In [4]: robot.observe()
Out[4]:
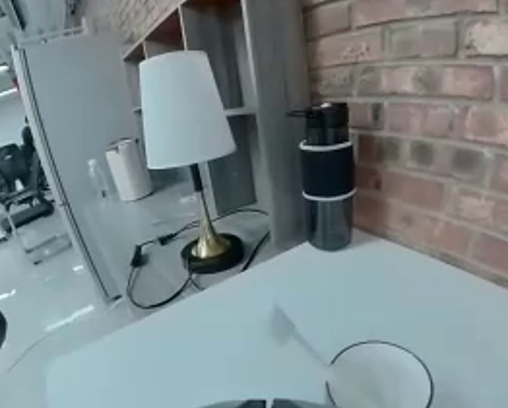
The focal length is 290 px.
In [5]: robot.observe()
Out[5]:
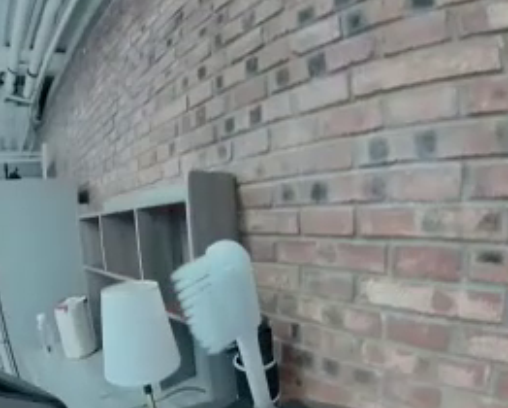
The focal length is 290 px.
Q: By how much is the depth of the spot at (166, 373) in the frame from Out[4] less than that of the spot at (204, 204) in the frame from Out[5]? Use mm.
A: 313
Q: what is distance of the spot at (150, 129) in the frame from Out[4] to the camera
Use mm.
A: 473
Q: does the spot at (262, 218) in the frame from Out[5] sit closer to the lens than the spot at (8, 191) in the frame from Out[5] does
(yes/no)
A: yes
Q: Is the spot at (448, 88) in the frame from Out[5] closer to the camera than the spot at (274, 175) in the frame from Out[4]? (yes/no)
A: yes
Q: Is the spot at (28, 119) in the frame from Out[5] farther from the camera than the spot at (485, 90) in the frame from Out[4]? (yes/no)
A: yes
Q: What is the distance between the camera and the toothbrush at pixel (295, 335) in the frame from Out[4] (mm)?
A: 339
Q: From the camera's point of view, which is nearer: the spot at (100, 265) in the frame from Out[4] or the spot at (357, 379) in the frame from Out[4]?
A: spot at (357, 379) in the frame from Out[4]
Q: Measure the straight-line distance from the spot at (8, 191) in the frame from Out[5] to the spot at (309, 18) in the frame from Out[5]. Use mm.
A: 1514
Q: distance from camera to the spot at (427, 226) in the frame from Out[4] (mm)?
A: 449
